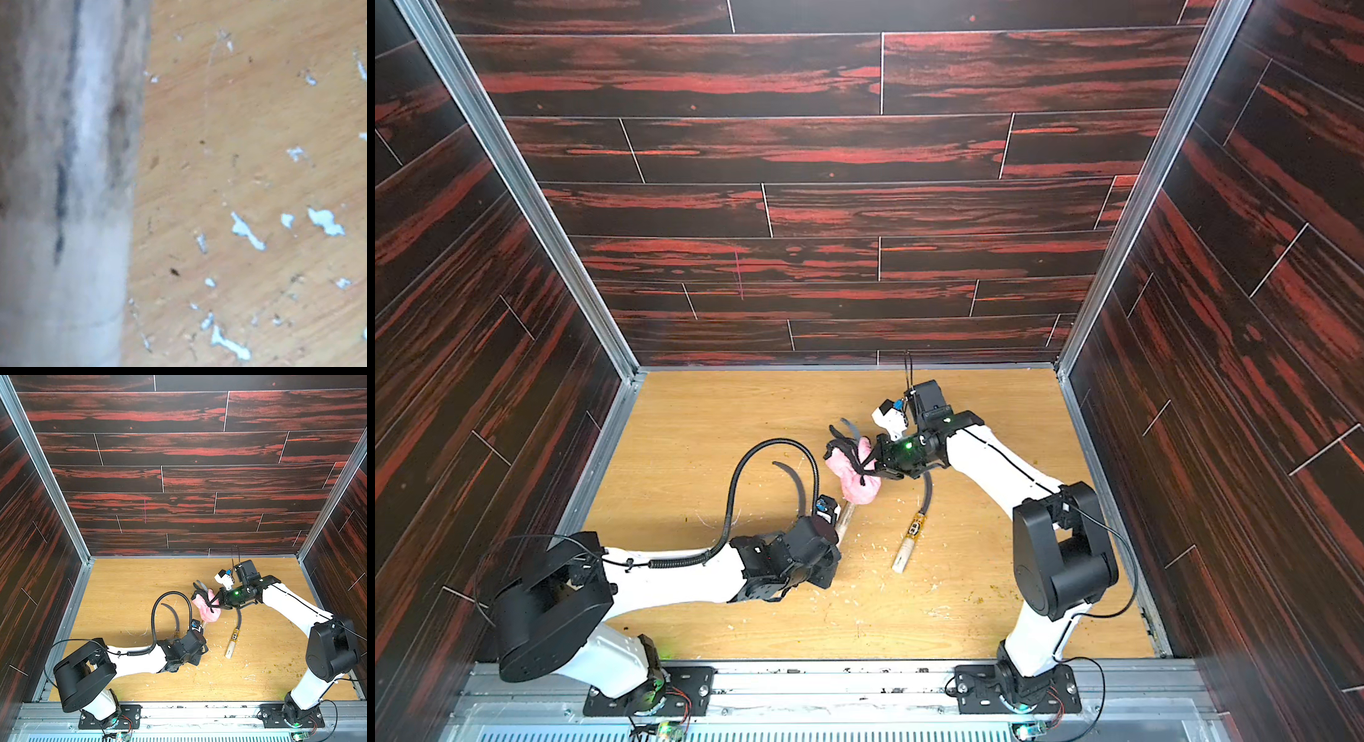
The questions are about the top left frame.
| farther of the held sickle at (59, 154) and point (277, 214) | point (277, 214) |
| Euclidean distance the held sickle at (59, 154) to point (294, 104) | 0.114 m |
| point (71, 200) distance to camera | 0.066 m |
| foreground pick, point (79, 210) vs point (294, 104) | point (79, 210) |
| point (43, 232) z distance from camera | 0.066 m |
